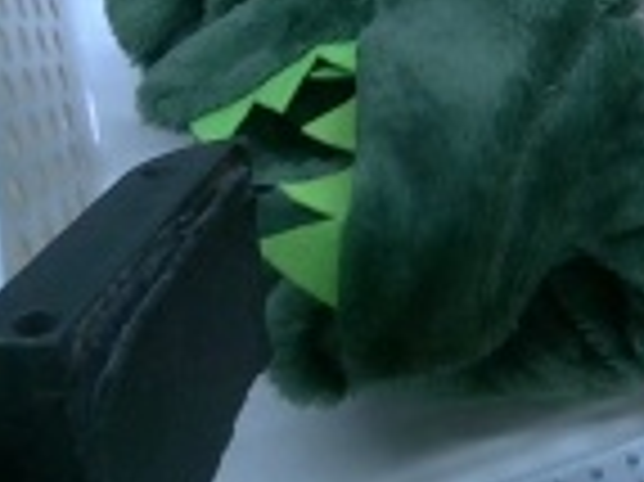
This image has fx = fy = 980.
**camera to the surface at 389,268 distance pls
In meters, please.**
0.167 m

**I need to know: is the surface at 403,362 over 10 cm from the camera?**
yes

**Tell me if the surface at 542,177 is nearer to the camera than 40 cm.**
yes

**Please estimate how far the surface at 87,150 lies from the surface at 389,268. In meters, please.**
0.139 m

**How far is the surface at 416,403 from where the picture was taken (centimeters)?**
24.2 cm

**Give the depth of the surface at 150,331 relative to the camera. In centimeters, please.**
7.9 cm

